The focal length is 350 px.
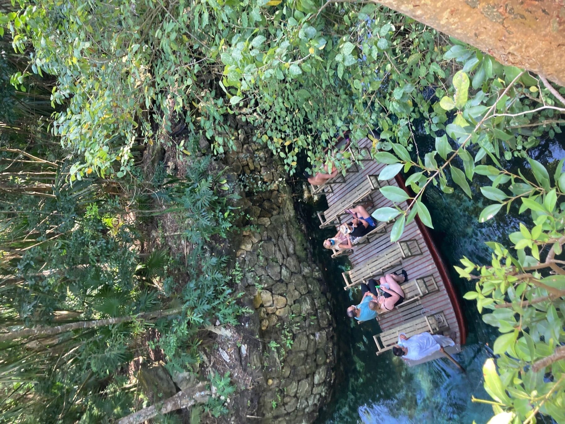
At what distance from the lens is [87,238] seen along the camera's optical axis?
5414 mm

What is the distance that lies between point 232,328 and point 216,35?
4.18m

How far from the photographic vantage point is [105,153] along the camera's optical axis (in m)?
3.74

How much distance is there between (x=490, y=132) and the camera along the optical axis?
7.68 feet

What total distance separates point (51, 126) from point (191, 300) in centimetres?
411

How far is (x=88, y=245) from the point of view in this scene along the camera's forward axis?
214 inches

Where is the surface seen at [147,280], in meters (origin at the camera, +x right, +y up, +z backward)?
(-2.50, -1.27, -6.52)

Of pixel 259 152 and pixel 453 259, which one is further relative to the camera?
pixel 259 152

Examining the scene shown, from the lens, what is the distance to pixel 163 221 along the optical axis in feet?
22.0

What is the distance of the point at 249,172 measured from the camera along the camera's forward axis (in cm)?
638

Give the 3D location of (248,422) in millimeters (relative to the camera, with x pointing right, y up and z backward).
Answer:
(-525, -3212, -5363)

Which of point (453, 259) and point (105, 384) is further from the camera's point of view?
point (105, 384)

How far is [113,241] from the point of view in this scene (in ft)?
18.3

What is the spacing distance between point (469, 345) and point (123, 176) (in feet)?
20.1

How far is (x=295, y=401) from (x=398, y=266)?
2.81 metres

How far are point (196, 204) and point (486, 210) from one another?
14.0ft

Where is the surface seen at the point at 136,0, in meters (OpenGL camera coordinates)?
(-1.55, 2.24, -3.72)

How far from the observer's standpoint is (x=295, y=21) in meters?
2.62

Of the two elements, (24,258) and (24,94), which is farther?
(24,94)

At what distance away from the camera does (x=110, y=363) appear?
195 inches

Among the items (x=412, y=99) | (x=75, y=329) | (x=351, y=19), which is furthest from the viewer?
(x=75, y=329)

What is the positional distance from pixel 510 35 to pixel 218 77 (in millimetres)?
5354

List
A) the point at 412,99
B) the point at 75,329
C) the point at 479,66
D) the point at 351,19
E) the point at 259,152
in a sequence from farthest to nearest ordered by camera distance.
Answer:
the point at 259,152 > the point at 75,329 > the point at 412,99 > the point at 351,19 > the point at 479,66
